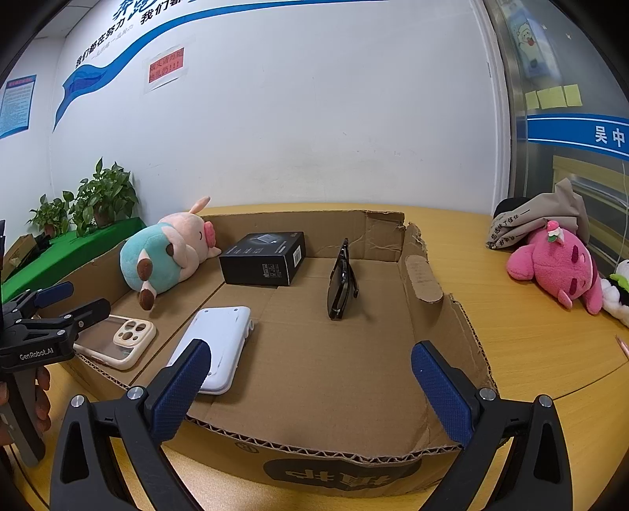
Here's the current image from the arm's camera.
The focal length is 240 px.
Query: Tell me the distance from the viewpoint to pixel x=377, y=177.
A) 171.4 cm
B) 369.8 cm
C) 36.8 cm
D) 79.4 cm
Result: D) 79.4 cm
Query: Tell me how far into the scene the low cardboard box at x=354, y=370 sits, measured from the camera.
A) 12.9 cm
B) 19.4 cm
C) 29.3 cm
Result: B) 19.4 cm
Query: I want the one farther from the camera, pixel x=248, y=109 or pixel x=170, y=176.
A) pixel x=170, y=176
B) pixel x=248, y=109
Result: A) pixel x=170, y=176
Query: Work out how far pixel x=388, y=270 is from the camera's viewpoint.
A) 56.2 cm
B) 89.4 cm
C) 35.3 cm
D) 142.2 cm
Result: C) 35.3 cm
